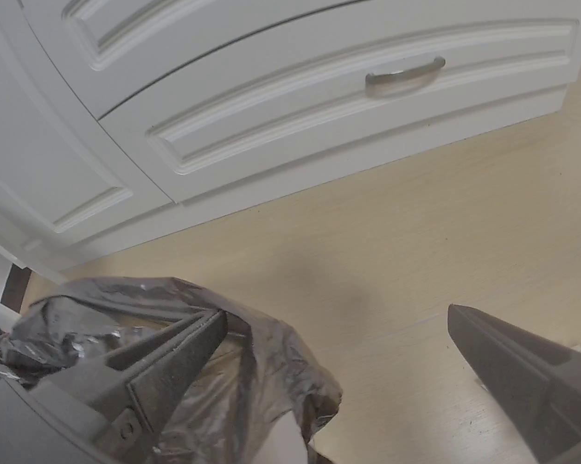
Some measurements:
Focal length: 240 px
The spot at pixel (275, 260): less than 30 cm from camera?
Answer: no
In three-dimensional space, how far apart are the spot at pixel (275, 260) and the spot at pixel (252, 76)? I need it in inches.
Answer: 10.1
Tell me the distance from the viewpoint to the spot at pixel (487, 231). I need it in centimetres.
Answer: 26.1
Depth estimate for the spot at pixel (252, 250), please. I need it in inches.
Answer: 15.7
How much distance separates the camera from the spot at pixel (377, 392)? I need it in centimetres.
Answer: 23.7
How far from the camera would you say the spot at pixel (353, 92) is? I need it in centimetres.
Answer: 26.0
